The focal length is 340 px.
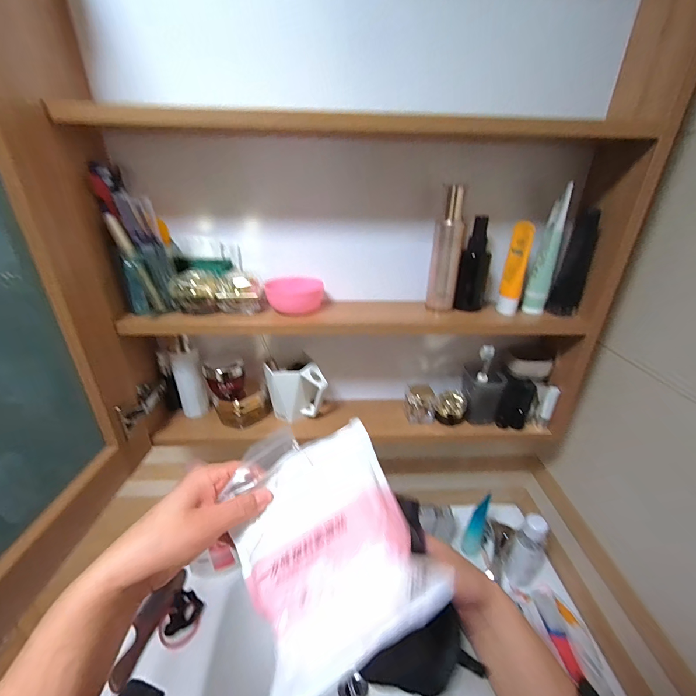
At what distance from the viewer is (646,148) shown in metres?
0.402

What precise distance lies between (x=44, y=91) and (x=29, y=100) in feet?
0.091

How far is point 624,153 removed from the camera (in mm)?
433

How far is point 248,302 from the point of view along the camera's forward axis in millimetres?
496

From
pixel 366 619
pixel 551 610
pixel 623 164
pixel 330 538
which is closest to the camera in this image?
pixel 366 619

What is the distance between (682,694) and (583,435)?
0.364m

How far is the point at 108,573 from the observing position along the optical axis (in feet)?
0.739

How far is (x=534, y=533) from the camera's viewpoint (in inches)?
23.94

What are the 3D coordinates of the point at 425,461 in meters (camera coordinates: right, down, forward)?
(0.174, 0.258, 0.766)

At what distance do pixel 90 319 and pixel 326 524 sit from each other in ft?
1.221

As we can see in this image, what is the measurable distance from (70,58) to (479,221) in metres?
0.537

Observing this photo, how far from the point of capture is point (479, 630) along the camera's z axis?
0.320 m

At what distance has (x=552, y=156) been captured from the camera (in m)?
0.494

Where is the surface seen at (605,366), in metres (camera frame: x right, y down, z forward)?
(0.438, 0.031, 0.576)

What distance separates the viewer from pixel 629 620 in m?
0.520

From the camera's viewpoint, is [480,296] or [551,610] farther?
[551,610]

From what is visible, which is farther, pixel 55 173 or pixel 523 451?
pixel 523 451

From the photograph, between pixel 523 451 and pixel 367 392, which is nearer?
pixel 367 392

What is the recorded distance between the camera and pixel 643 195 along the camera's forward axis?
40.7 cm

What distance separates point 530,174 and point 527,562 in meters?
0.707

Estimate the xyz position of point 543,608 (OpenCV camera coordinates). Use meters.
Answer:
(0.352, 0.471, 0.605)

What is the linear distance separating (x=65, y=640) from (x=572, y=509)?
75.6cm

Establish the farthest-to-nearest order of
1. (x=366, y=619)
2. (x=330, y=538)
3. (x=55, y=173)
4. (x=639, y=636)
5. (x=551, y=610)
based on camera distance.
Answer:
(x=551, y=610) > (x=639, y=636) > (x=55, y=173) > (x=330, y=538) > (x=366, y=619)
